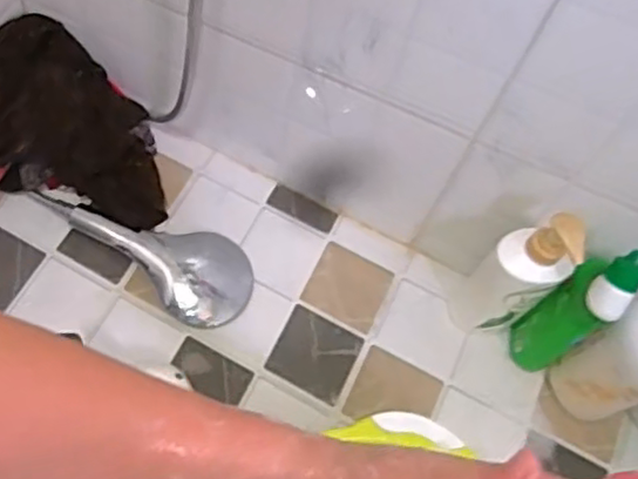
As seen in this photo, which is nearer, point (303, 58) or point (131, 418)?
point (131, 418)

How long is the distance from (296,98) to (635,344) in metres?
0.43

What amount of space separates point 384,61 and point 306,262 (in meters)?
0.32

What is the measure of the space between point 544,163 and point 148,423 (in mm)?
549

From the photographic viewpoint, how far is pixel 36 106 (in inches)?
34.28

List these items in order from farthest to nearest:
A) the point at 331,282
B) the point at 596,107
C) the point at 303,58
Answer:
the point at 331,282, the point at 303,58, the point at 596,107

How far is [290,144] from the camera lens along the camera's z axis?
3.050 ft

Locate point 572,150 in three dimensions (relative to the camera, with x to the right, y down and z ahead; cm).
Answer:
(23.8, -8.9, 73.1)

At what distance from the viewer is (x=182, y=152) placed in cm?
99.0

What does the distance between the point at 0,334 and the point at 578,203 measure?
0.62 metres

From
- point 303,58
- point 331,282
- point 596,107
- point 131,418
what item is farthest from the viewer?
point 331,282

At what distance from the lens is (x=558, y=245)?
0.78m

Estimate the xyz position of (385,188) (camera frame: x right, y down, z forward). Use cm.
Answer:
(8.0, -6.9, 94.7)

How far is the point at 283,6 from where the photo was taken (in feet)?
2.35

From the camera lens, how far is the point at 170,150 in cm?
98.5

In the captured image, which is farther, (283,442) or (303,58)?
(303,58)

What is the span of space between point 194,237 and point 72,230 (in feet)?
0.53

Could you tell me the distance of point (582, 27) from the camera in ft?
2.02

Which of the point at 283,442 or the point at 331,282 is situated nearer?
the point at 283,442

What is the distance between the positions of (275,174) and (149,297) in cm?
23.8

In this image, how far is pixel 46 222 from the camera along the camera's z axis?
912 mm

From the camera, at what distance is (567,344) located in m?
0.86

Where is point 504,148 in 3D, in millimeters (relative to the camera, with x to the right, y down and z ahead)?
(185, -96, 767)
